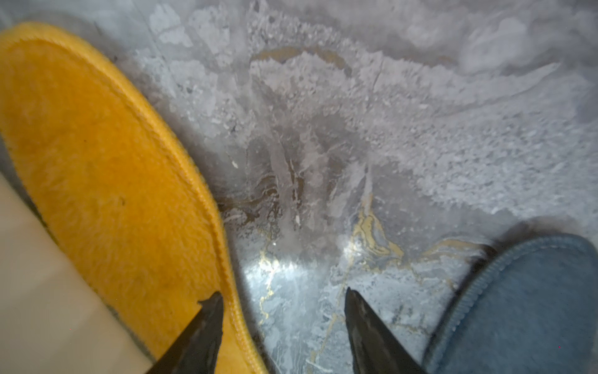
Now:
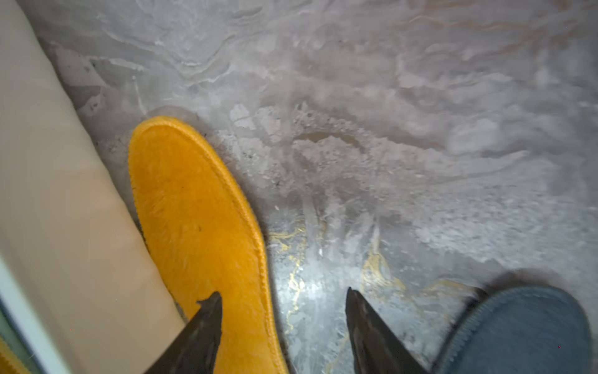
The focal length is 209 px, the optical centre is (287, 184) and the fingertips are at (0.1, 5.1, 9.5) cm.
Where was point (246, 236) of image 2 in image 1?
[191, 206]
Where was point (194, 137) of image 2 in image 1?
[90, 58]
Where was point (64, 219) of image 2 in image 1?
out of view
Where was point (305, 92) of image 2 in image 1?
out of view
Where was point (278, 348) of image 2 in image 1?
[250, 344]
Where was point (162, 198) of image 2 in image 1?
[56, 161]
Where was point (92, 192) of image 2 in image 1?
out of view
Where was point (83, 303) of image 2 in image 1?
out of view
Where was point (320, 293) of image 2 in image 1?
[299, 272]
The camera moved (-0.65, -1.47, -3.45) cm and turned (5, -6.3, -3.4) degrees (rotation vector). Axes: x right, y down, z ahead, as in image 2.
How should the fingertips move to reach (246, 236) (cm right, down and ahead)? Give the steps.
Same point in image 1: (191, 206)
Lens distortion: small
Corrected for the turn = (191, 206) rotated by (-5, 6.3, 3.4) degrees = (215, 218)
Shift in x = 215 - 246 = -31 px
Pixels from centre = 215 - 287 = -72 px
Depth = (focal length * move right - pixels from centre * move ahead) / shift = (209 * (-0.65) - (-72) * (-3.45)) / (-31) = (-135.85 - 248.4) / (-31) = -384.25 / (-31) = 12.4 cm
Right of the camera: about -2.4 cm
Down from the camera: about 2.9 cm
From the fingertips = (right, down, depth) - fingertips = (-2.4, 2.9, 12.4) - (0.1, 5.1, 9.5) = (-2.5, -2.2, 2.9) cm
Between the fingers? no
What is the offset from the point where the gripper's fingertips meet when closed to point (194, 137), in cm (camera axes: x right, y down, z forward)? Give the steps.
Same point in image 1: (90, 58)
Lens distortion: small
Corrected for the turn = (90, 58) rotated by (-5, 6.3, 3.4) degrees = (143, 82)
Shift in y = 82 - 137 = -55 px
Pixels from centre = 82 - 184 = -102 px
Depth = (focal length * move down - pixels from centre * move ahead) / shift = (209 * (-1.47) - (-102) * (-3.45)) / (-55) = (-307.23 - 351.9) / (-55) = -659.13 / (-55) = 12.0 cm
Right of the camera: about -5.3 cm
Down from the camera: about -2.5 cm
From the fingertips = (right, down, depth) - fingertips = (-5.3, -2.5, 12.0) - (0.1, 5.1, 9.5) = (-5.4, -7.6, 2.5) cm
Between the fingers? no
